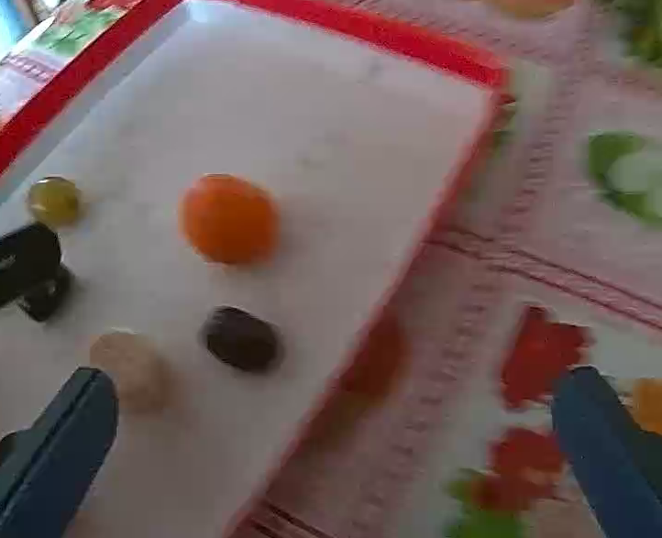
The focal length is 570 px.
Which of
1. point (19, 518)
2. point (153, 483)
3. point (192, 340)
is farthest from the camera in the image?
point (192, 340)

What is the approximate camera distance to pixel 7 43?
58.78 inches

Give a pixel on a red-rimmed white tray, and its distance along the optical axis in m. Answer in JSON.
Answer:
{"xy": [325, 90], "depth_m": 0.259}

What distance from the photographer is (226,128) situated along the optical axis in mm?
253

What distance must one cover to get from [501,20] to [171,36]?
7.34 inches

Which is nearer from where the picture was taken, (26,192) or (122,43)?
(26,192)

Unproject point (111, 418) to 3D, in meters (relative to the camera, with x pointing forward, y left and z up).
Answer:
(0.107, 0.045, -0.031)

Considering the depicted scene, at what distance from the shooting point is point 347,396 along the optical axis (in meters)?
0.190

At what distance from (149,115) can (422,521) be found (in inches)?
8.69

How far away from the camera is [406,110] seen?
246 millimetres

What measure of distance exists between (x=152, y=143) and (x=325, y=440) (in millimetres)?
160

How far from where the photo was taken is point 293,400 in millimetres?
187

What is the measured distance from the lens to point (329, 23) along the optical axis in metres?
0.258

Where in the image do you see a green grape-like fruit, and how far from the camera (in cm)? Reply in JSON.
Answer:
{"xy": [55, 202], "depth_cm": 22.6}

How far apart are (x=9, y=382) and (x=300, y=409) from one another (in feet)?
0.395

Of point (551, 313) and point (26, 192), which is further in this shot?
point (26, 192)

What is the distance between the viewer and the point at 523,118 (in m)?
0.240

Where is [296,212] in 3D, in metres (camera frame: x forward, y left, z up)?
(0.225, 0.014, 0.023)

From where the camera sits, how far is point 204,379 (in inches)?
7.65
